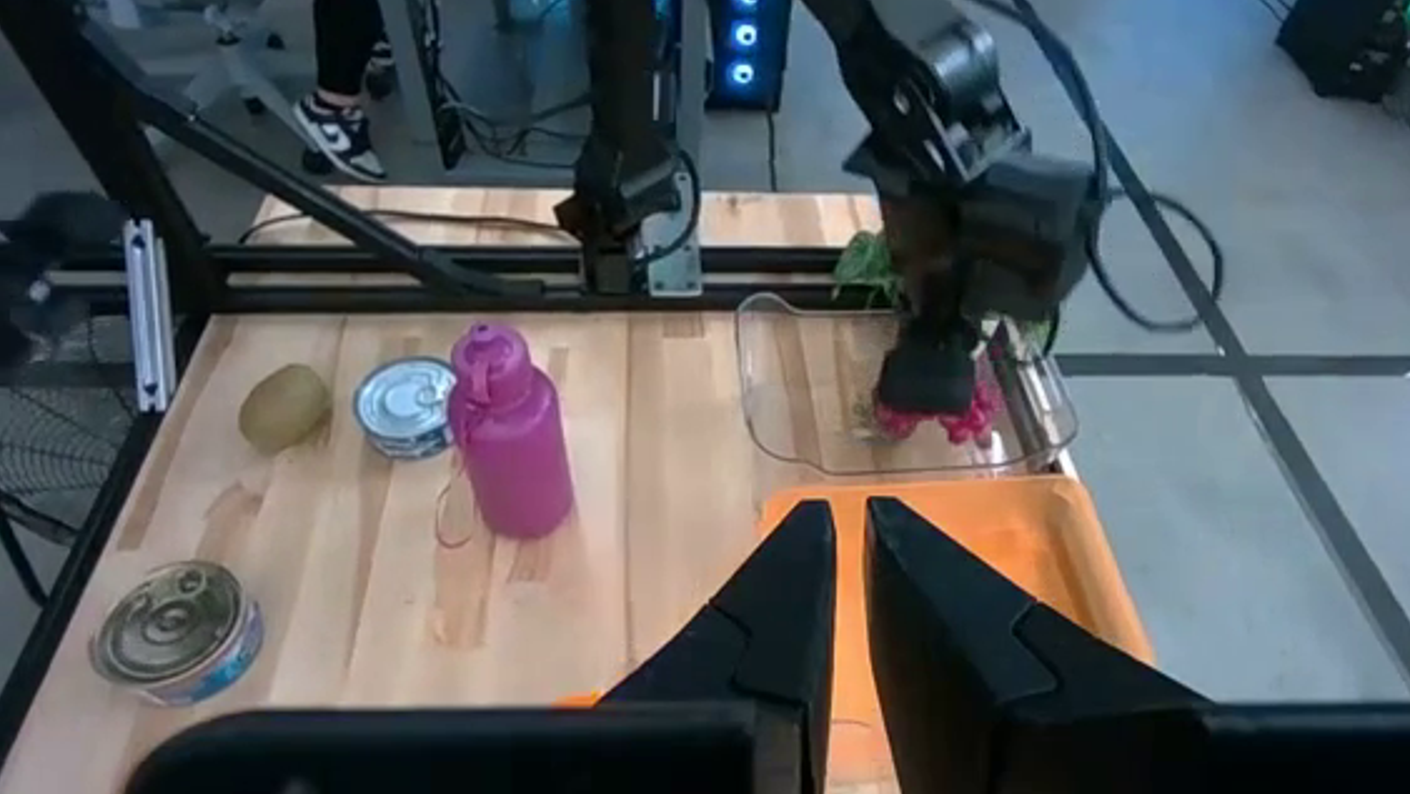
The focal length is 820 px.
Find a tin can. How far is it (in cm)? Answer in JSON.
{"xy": [176, 644], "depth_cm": 51.1}
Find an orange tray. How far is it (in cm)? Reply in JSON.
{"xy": [1023, 519], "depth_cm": 66.6}
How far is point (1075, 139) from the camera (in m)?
2.609
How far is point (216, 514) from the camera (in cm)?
60.9
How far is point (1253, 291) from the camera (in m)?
2.214
